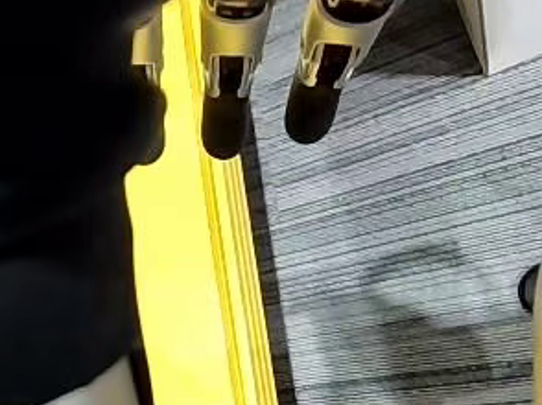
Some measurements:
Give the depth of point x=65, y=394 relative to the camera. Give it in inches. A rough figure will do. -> 3 inches
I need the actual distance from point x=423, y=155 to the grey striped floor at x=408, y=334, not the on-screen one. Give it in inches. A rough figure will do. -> 7 inches
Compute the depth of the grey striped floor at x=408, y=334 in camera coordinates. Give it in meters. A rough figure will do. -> 0.56 meters
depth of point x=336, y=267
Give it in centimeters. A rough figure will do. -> 59 centimeters
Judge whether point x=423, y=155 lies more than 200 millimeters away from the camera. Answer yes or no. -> yes
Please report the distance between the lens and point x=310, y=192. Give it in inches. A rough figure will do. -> 24 inches
